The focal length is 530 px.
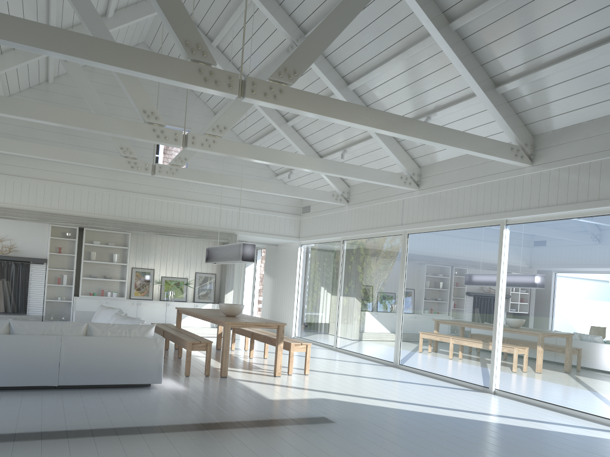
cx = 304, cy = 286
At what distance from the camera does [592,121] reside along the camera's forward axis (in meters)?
6.13

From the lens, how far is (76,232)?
1094 centimetres

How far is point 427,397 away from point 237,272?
8006mm

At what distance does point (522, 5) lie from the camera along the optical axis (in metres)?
5.51

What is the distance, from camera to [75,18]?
843cm

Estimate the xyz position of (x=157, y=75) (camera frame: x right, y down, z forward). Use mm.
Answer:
(-1326, -1897, 4721)

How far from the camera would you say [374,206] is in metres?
10.1

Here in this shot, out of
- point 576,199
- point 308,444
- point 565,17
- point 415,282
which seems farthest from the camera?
point 415,282

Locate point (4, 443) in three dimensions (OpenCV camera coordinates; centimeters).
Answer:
(-218, 114, 381)

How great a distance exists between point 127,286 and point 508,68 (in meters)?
8.47

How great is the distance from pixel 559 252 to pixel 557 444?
2653 mm

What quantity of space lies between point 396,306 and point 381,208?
75.9 inches

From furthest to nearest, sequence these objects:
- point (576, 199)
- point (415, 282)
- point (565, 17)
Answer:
point (415, 282)
point (576, 199)
point (565, 17)

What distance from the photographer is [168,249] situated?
11997mm

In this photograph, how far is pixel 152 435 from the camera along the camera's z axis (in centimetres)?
425

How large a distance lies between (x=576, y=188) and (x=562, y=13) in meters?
1.96

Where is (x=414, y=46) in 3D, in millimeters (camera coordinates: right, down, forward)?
(1404, -3086, 6747)

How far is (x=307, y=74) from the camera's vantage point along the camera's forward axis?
28.6ft

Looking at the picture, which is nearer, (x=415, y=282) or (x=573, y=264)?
(x=573, y=264)

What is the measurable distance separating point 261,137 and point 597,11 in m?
7.58

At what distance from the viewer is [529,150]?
6831mm

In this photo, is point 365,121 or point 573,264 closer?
point 365,121

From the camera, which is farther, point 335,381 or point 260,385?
point 335,381
